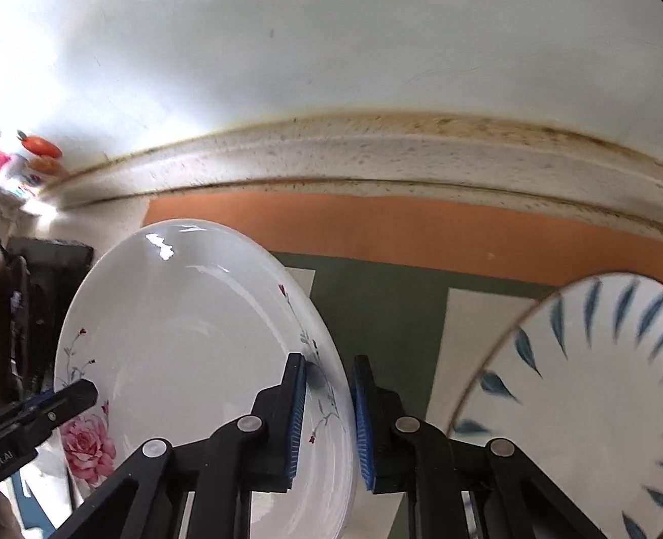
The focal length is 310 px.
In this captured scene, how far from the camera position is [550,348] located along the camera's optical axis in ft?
0.411

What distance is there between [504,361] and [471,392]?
22 millimetres

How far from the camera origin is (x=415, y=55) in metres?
0.096

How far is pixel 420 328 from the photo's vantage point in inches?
5.92

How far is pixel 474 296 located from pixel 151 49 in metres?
0.197

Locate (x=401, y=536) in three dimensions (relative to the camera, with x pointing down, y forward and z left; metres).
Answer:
(0.146, 0.122, -0.040)

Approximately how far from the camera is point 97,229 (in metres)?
0.279

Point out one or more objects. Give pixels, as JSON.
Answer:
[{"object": "blue-leaf patterned plate", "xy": [597, 396]}]

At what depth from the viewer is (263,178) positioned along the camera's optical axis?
201 mm

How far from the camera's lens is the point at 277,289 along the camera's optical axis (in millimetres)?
118

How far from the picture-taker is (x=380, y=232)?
0.169 metres

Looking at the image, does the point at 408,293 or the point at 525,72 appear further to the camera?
the point at 408,293

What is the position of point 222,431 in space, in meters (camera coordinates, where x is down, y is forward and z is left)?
(0.041, 0.068, 0.028)

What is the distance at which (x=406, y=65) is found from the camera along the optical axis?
0.103 metres

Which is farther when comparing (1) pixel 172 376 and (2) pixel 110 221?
(2) pixel 110 221

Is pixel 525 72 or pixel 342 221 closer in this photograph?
pixel 525 72

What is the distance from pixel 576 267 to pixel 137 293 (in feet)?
0.791

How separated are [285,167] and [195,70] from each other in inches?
3.31
